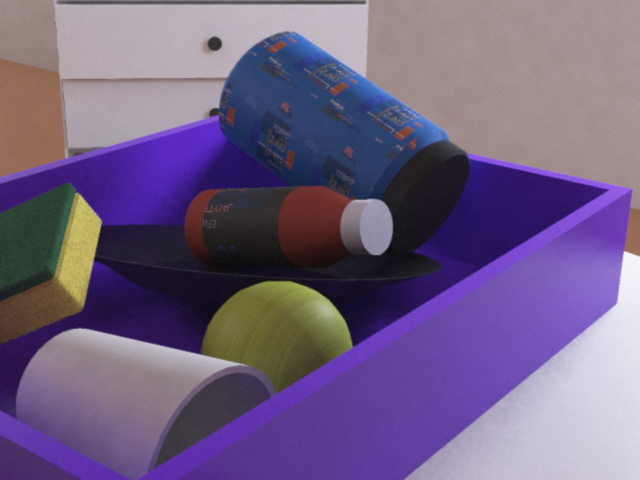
The cup at [132, 398] and the jar at [342, 135]: which one is nearer to the camera? Reply in plain English.

Going with the cup.

Could you estimate how far point [261, 175] is from the camera? Reply in plain English.

The depth is 78.8 cm.

What's the range from the camera to the bottle at [284, 227]? Reply in plain English.

The camera is 57.4 cm from the bottle at [284, 227].

What depth does the camera see point [397, 217] at? Reply in plain English.

It's 59.6 cm away.

What distance separates point [291, 220] from the camera? Reply in plain English.

Approximately 57.1 cm.

Find how much deeper point [578, 138] is than point [573, 327] in this image. Reply in plain English.

Just about 263.6 cm.

How far are point [261, 175] and the cup at [132, 398] from each other? Reply in plain English.

It comes to 41.0 cm.

Tell me how far into the scene point [350, 119] sits, measured from the camera. Reply in plain English.

It's 61.1 cm away.

